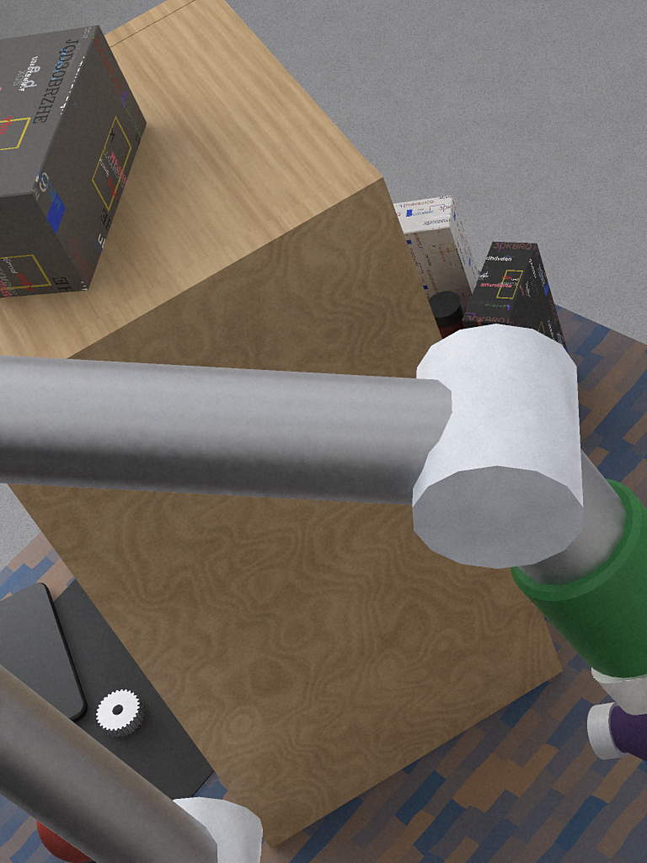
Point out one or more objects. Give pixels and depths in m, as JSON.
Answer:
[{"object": "gear", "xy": [120, 713], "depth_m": 1.370}]

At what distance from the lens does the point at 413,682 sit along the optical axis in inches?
47.63

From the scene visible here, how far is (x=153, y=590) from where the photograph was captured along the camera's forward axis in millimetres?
1031

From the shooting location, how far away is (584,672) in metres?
1.282

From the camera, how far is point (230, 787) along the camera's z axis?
119.3 cm

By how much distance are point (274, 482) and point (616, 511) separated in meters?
0.163

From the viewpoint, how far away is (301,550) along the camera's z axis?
3.501ft

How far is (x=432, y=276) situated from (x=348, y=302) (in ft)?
1.548

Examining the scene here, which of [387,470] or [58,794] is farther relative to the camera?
[58,794]

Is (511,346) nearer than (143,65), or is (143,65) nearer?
(511,346)

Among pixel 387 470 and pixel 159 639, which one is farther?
pixel 159 639

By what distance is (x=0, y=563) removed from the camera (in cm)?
247.8

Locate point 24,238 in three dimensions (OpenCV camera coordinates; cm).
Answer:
(-16.1, -10.4, 89.5)

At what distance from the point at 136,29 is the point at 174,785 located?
1.962 feet

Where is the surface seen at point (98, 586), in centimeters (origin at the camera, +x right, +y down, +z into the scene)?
(-13.6, 9.4, 100.7)

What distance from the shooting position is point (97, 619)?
145.8 cm

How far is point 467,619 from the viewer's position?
119.0cm

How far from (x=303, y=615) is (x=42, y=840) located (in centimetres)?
32.8
